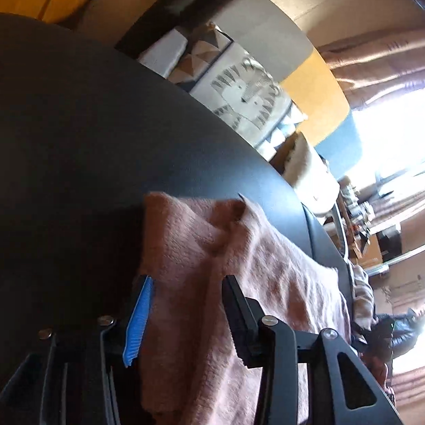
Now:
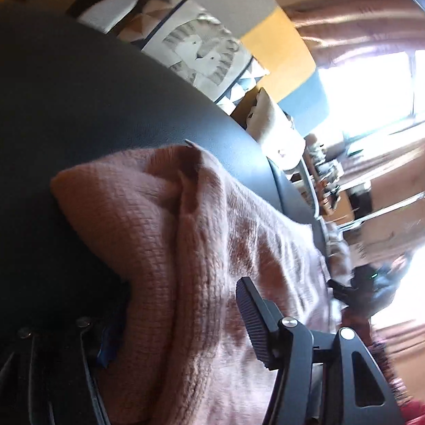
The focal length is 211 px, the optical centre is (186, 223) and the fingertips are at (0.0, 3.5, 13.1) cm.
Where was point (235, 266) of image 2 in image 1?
[268, 299]
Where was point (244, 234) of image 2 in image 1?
[278, 274]
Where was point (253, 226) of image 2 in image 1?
[286, 268]
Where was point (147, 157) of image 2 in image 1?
[209, 208]
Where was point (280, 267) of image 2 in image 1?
[305, 304]
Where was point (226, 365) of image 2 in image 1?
[253, 377]
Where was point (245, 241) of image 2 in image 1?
[278, 280]
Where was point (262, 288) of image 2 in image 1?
[289, 320]
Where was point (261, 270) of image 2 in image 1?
[288, 305]
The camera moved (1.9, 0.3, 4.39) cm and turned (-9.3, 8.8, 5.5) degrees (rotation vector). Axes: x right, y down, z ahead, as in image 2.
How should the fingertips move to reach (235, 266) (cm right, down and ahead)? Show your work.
In image 1: (268, 299)
Lens distortion: too large to triangulate
Estimated depth ≈ 15.8 cm
Right of the camera ≈ 3.8 cm
Down from the camera ≈ 3.4 cm
Offset = (right, down, depth) − fingertips = (3.8, 3.4, 15.8) − (0.0, 3.5, 13.1) = (3.8, -0.1, 2.7) cm
Between the fingers? no
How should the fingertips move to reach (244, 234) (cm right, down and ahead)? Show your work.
In image 1: (278, 274)
Lens distortion: too large to triangulate
Estimated depth ≈ 17.2 cm
Right of the camera = (x − centre x) × depth ÷ focal length = (244 − 186) × 17.2 ÷ 211 = 4.7 cm
Down from the camera = (y − centre y) × depth ÷ focal length = (234 − 223) × 17.2 ÷ 211 = 0.9 cm
Offset = (right, down, depth) − fingertips = (4.7, 0.9, 17.2) − (0.0, 3.5, 13.1) = (4.7, -2.6, 4.1) cm
Between the fingers? no
